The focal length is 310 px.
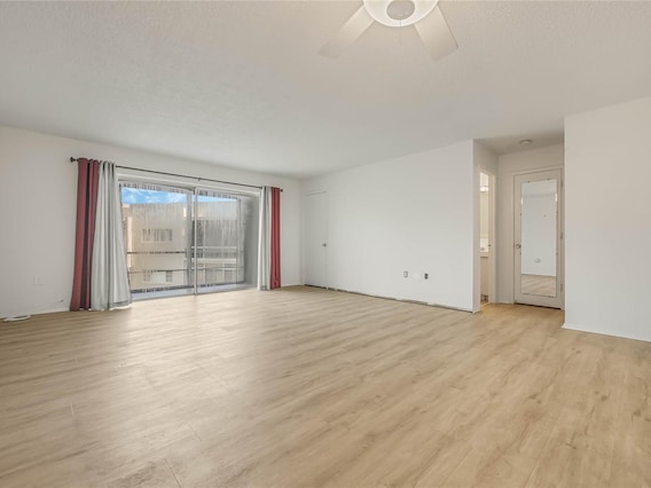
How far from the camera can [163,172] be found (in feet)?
18.5

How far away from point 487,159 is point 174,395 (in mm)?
5336

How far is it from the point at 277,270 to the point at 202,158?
112 inches

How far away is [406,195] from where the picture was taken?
18.0 feet

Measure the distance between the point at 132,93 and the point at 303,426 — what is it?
356cm

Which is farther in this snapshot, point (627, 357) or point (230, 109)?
point (230, 109)

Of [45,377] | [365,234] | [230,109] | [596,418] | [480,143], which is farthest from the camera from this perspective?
[365,234]

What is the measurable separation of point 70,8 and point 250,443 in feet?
9.69

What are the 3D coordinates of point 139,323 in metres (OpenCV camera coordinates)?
(-2.41, 1.03, 4.10)

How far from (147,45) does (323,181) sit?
4918mm

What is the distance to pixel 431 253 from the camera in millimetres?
5115

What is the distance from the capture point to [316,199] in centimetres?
742

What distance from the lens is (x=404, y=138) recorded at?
4.56m

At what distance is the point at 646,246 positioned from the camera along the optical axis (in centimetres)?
322

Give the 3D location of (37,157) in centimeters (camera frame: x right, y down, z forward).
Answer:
(-416, -125, 462)

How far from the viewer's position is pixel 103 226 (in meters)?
4.99

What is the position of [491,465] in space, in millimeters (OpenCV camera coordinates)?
(782, 1044, 1414)

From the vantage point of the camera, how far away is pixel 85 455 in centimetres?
155

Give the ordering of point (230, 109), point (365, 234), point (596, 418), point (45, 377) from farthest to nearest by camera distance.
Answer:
point (365, 234), point (230, 109), point (45, 377), point (596, 418)

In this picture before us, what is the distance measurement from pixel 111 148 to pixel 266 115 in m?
3.09

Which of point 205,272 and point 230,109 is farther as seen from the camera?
point 205,272

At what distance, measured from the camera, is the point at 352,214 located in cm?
654

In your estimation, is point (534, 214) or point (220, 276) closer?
point (534, 214)
